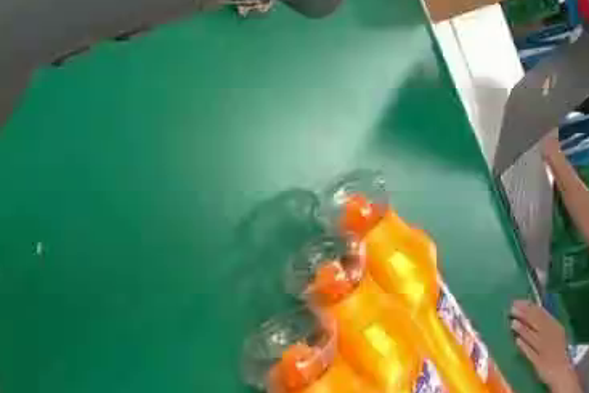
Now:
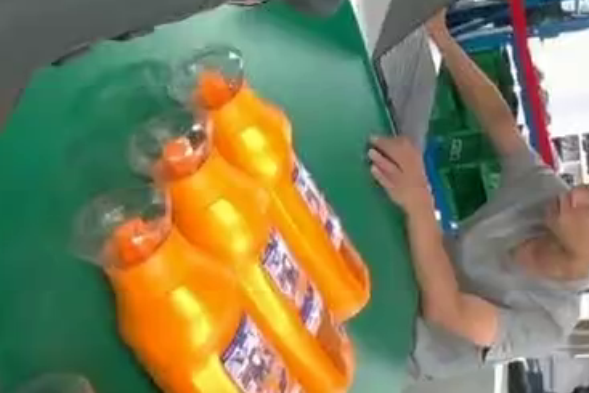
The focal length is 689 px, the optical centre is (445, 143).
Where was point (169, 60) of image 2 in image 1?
[314, 188]
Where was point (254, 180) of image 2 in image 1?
[403, 305]
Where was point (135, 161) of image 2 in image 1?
[291, 285]
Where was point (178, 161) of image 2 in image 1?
[332, 284]
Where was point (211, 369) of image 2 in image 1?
out of view
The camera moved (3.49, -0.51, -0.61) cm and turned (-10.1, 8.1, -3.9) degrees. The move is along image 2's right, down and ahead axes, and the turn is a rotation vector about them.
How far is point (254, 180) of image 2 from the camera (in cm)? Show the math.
Same point in image 1: (403, 305)
Lens distortion: small
With the camera's turn undone = (403, 305) rotated by (10.1, -8.1, 3.9) degrees = (299, 176)
Shift in x = 299 - 254 = 45 px
Pixels from centre = 299 - 445 = -146 px
Depth = (focal length · move right - pixels from centre · move ahead) / shift = (689 · 3.49 - (-146) · (-0.61)) / 45 = (2404.61 - 89.06) / 45 = 2315.55 / 45 = 51.5 cm
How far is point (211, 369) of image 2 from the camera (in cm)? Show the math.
Same point in image 1: out of view, so can't triangulate
Depth ≈ 41.3 cm
